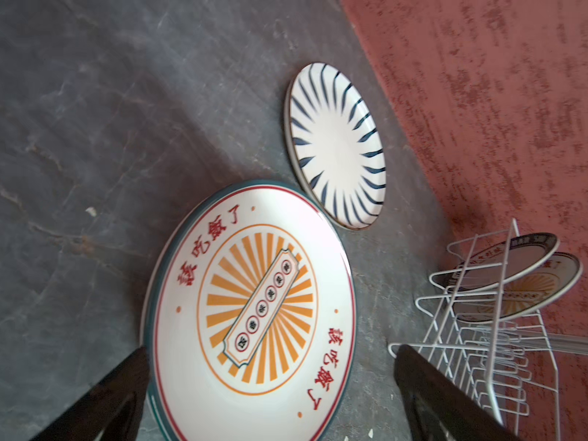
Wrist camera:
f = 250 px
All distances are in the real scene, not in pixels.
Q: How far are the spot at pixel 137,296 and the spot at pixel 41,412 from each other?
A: It comes to 2.5 inches.
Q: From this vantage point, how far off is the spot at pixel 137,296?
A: 5.9 inches, roughly.
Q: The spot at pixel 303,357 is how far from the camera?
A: That's 8.7 inches.
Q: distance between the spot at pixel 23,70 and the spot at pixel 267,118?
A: About 7.2 inches.
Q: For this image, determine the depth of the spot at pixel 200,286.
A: That's 6.4 inches.
